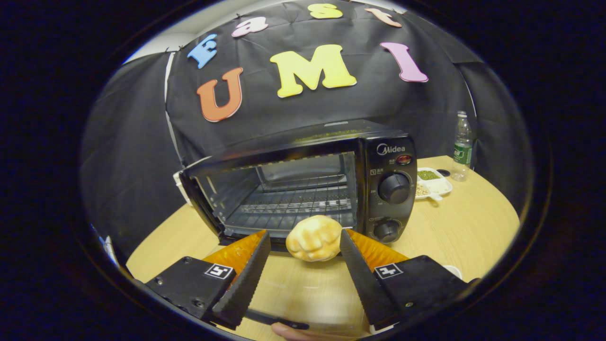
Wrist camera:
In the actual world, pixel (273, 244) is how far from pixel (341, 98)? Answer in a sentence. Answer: Going straight from pixel (273, 244) to pixel (341, 98) covers 62.4cm.
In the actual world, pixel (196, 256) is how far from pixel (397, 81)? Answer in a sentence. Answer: Going straight from pixel (196, 256) to pixel (397, 81) covers 95.7cm.
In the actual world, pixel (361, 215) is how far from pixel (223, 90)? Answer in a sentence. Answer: Going straight from pixel (361, 215) to pixel (223, 90) covers 86.7cm.
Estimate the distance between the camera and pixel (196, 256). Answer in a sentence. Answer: The estimated depth of pixel (196, 256) from the camera is 22.6cm.
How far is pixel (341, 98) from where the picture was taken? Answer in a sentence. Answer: The distance from the camera to pixel (341, 98) is 55.4cm.
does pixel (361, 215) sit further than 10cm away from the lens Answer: yes
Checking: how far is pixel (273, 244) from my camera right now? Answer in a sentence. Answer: The estimated depth of pixel (273, 244) from the camera is 23.6cm.
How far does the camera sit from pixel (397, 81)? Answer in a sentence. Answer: As far as I can tell, pixel (397, 81) is 44.2cm from the camera.
